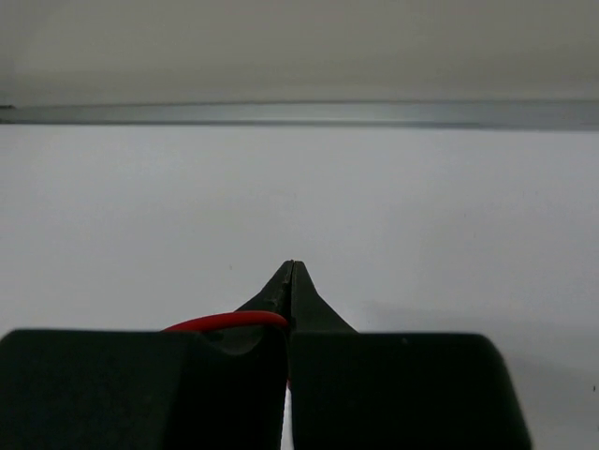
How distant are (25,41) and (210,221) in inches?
9.97

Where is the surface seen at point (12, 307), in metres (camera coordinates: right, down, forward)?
(-0.281, 0.081, 0.346)

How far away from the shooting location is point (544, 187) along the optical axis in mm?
271

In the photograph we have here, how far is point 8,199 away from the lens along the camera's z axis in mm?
406

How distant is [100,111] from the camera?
425mm

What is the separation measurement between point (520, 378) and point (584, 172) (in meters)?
0.16

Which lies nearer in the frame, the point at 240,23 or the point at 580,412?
the point at 580,412

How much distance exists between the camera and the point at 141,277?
32.4 cm

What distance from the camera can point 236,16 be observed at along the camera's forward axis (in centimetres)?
27.9

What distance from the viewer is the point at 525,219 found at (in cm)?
26.5

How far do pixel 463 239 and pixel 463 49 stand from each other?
14.0 centimetres

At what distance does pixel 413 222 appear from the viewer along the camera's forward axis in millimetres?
284

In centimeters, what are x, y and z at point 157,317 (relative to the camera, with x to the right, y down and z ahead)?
(-12.5, 7.9, 30.5)

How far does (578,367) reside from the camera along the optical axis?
22.3 cm

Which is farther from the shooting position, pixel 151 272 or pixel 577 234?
pixel 151 272

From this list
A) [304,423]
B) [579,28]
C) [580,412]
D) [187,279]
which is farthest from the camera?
[187,279]

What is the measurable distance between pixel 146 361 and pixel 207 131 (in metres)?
0.37

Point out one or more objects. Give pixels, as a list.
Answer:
- thin red cable (225, 321)
